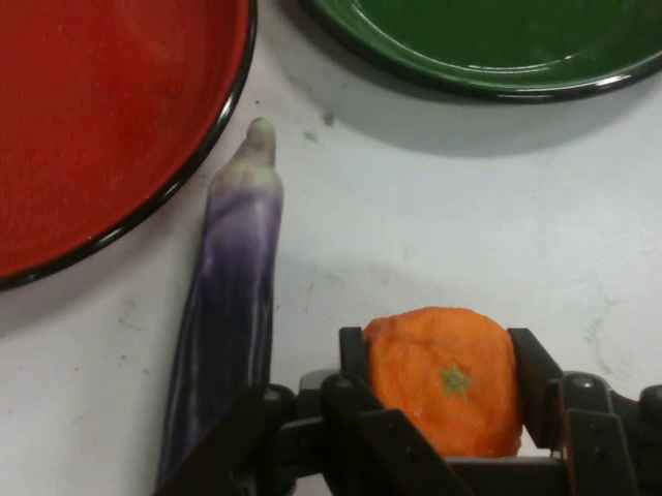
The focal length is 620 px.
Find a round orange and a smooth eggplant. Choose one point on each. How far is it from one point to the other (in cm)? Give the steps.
Round orange: at (443, 380), depth ≈ 15.5 cm
Smooth eggplant: at (233, 289), depth ≈ 21.9 cm
Difference in the image plane ≈ 6.5 cm
Depth difference = 21.9 − 15.5 = 6.4 cm
Straight-line distance = √(difference in the image plane² + depth difference²) = √(6.5² + 6.4²) = 9.1 cm
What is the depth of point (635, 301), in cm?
25.2
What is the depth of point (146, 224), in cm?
26.2
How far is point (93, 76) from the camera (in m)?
0.276
